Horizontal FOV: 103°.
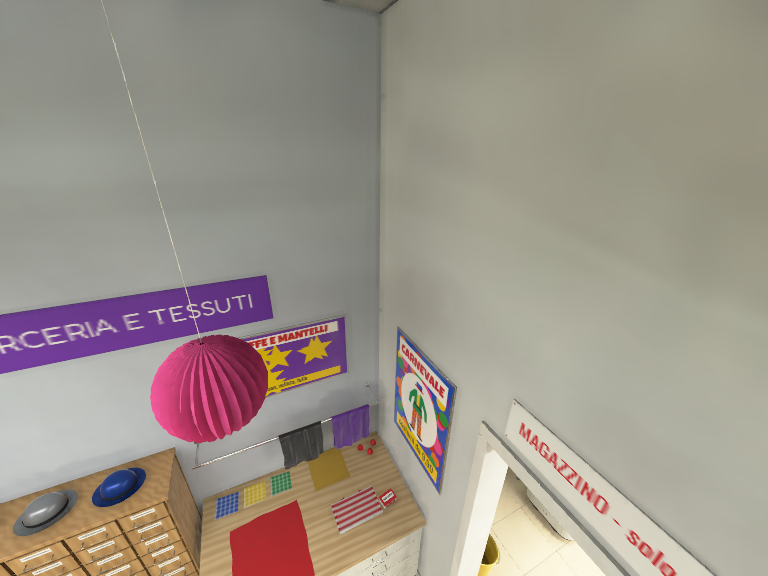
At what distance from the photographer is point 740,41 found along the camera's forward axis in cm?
54.1

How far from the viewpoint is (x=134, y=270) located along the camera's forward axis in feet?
5.07

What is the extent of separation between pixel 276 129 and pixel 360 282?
104.0 cm

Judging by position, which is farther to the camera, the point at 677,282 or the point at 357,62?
the point at 357,62

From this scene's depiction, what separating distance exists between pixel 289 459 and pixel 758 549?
2.27 meters

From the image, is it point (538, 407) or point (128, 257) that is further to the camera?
point (128, 257)

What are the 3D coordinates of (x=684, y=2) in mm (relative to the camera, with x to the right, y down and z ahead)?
(583, -554, 595)

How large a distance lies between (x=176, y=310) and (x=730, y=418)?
2151 millimetres

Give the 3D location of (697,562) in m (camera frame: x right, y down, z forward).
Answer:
(0.747, 0.654, 0.731)

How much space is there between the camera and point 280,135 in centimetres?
159.1

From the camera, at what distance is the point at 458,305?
141.6 centimetres

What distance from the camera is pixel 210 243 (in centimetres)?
164.5

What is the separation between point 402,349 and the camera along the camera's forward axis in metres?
2.03

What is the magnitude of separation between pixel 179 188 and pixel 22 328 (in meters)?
0.97

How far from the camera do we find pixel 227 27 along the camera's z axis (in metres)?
1.34

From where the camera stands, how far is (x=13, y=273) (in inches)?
53.28

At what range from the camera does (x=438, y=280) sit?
1.53 meters

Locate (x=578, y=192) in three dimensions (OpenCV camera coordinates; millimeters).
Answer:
(532, -261, 839)

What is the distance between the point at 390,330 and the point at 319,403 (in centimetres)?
85.5

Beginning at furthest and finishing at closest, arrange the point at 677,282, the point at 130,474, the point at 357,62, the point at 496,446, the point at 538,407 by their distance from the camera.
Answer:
the point at 130,474 → the point at 357,62 → the point at 496,446 → the point at 538,407 → the point at 677,282

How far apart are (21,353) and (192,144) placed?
1296 millimetres

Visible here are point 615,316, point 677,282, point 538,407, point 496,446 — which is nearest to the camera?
point 677,282

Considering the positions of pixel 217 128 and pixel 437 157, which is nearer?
pixel 437 157
